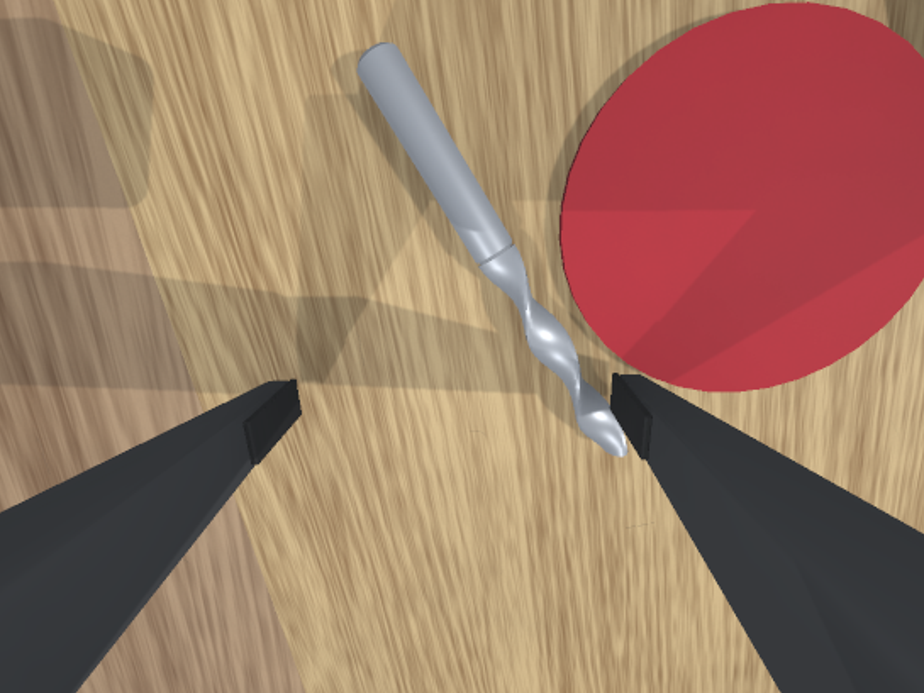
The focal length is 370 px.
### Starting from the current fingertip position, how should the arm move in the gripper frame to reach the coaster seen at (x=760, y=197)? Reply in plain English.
The coaster seen at (x=760, y=197) is 81 millimeters right, 57 millimeters up and 0 millimeters forward.

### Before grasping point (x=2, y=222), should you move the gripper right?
No.

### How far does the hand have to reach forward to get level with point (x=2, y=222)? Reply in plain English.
13 millimeters or so.

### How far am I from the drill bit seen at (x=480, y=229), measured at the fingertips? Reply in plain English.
About 50 millimeters straight-line.

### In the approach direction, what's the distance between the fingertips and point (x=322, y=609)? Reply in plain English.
Roughly 10 millimeters.

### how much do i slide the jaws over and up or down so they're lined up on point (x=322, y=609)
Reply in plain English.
Needs 54 millimeters left and 100 millimeters down to point at point (x=322, y=609).

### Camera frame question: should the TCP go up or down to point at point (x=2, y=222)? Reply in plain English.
Move the hand up.

